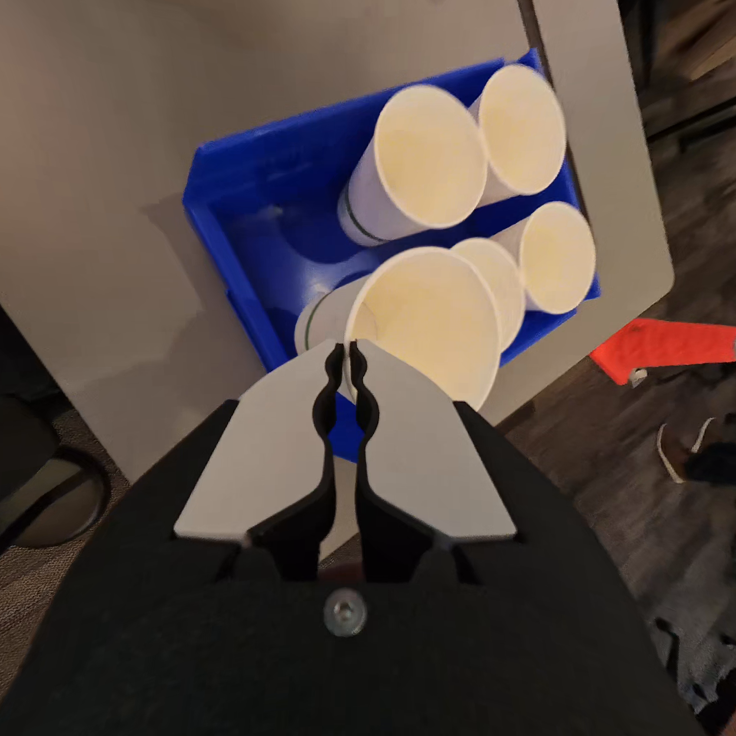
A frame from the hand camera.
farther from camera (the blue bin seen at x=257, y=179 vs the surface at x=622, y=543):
the surface at x=622, y=543
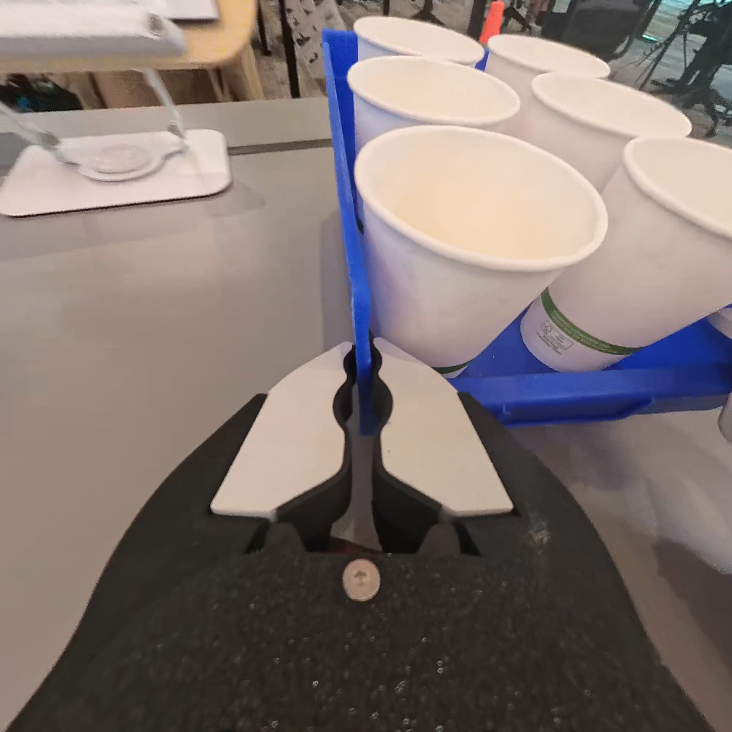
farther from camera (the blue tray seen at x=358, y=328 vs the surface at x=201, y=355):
the surface at x=201, y=355
